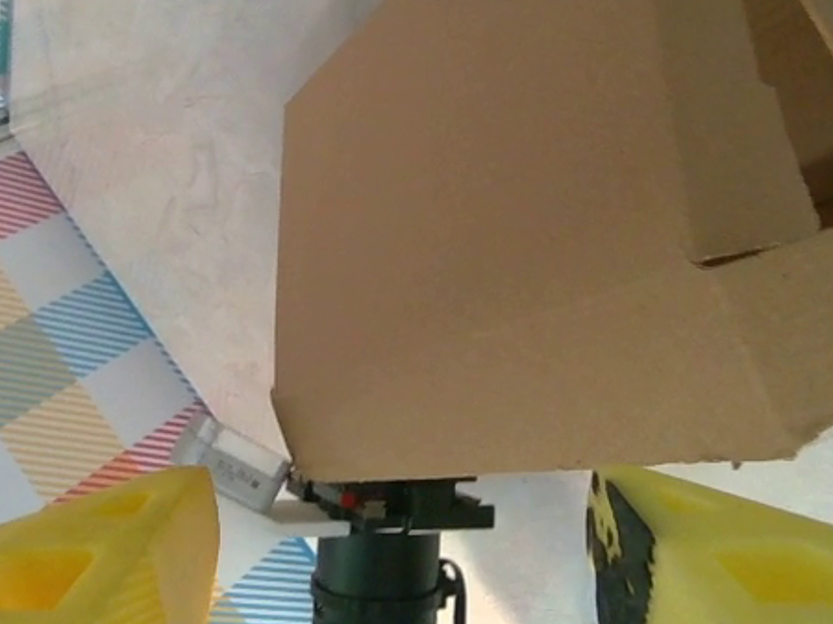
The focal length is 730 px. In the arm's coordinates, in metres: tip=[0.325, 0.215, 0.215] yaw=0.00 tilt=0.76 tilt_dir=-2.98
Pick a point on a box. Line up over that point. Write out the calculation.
Box: at (621, 178)
Spot straight below the gripper: (674, 244)
Gap right in the image: about -0.017 m
Gap up in the image: about 0.004 m
Image right, in the arm's axes = (cos(yaw), sin(yaw)) = (cos(0.00), sin(0.00)) = (1.000, 0.000)
Image up, in the arm's axes = (-sin(yaw), cos(yaw)) = (0.000, 1.000)
Move = gap right * image right + gap up * image up = -0.017 * (1.000, 0.000) + 0.004 * (0.000, 1.000) = (-0.017, 0.004) m
Goal = tip + move = (0.325, 0.215) + (-0.017, 0.004) = (0.308, 0.219) m
Distance to move = sqrt((-0.017)^2 + 0.004^2) = 0.017 m
Lined up before the move (within 0.02 m)? 0.017 < 0.02, so yes
